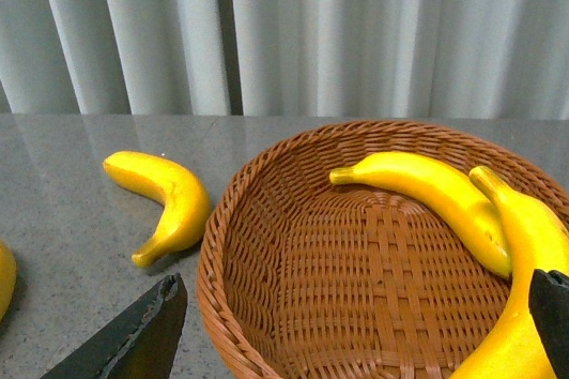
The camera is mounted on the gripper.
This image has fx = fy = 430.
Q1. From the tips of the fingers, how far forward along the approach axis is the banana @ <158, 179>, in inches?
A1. 10.5 inches

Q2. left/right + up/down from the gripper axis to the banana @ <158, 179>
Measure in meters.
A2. 0.149 meters to the left and 0.121 meters down

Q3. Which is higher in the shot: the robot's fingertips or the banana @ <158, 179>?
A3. the banana @ <158, 179>

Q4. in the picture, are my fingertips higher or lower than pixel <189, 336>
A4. higher

